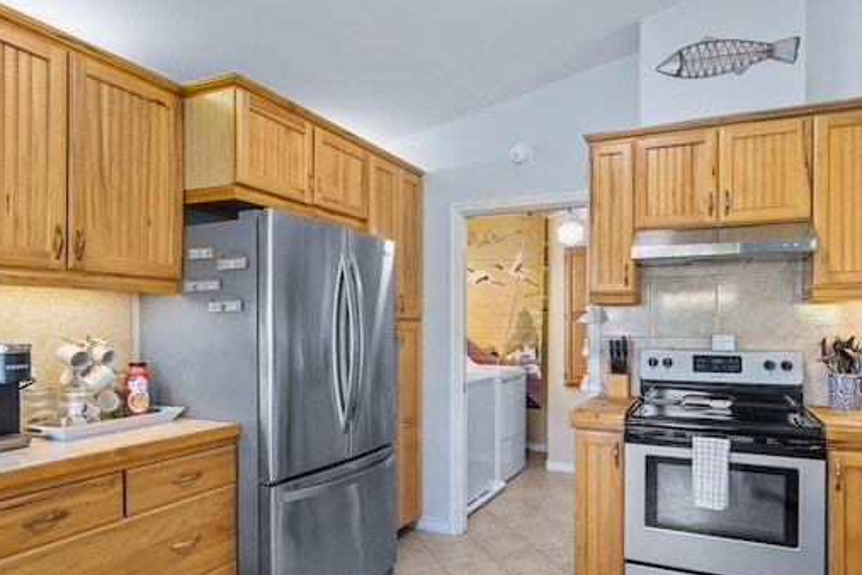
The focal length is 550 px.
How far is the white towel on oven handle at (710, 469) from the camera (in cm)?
224.0
